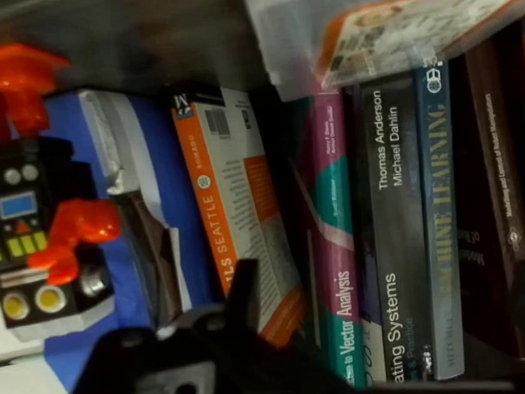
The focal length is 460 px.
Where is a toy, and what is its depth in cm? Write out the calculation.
Location: (15, 203)
Endpoints: (5, 326), (22, 45)
Size in pixels = sqrt((22 - 5)**2 + (326 - 45)**2) = 282 px
Actual size ~ 9.4 cm
Depth = focal length * actual size / size in pixels = 460 * 9.4 / 282 = 15.3 cm
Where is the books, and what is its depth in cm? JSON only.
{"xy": [438, 200], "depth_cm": 28.7}
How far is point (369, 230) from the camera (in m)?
0.287
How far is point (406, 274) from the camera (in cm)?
28.6
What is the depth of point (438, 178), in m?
0.286
